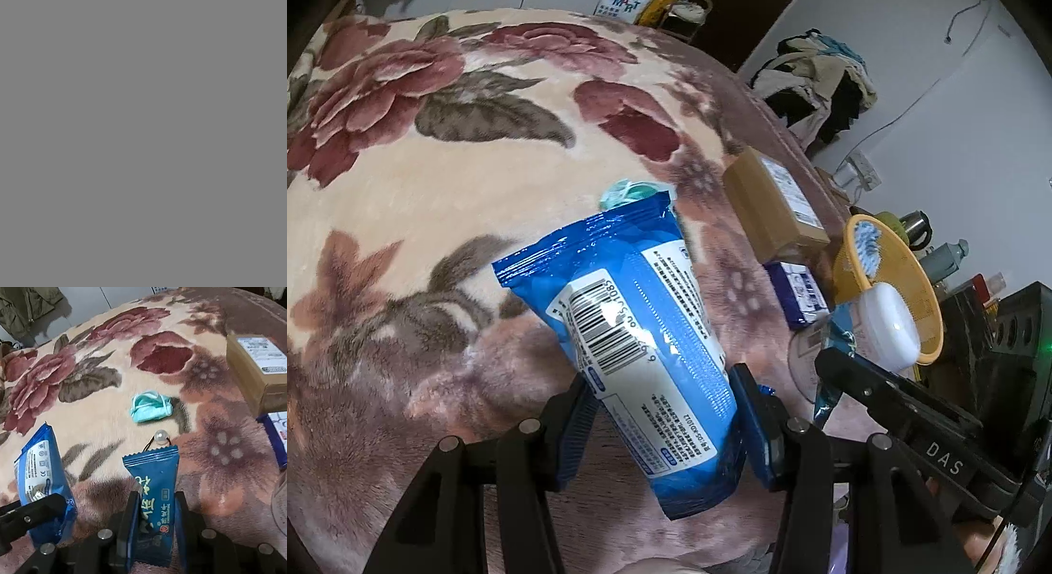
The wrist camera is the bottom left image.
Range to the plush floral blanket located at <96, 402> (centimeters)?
About 42.6 cm.

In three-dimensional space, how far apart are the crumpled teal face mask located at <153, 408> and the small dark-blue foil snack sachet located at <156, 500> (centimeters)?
About 24.2 cm.

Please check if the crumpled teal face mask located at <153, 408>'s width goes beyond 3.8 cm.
Yes.

